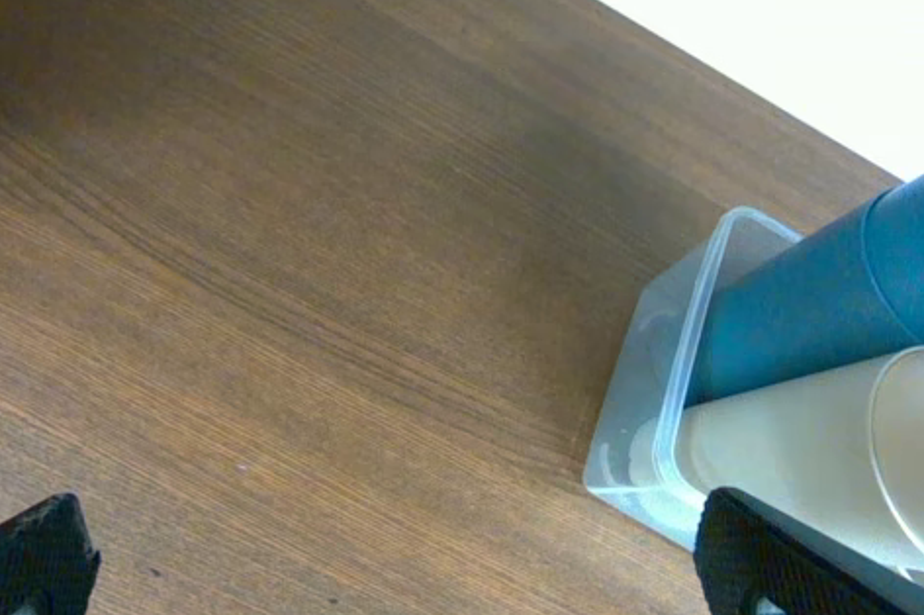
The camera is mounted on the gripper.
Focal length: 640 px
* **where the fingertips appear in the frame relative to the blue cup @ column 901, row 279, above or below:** below
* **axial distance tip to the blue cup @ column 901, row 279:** 0.173 m
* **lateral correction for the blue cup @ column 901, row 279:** right
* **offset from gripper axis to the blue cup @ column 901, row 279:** 0.213 m to the right; 0.037 m down
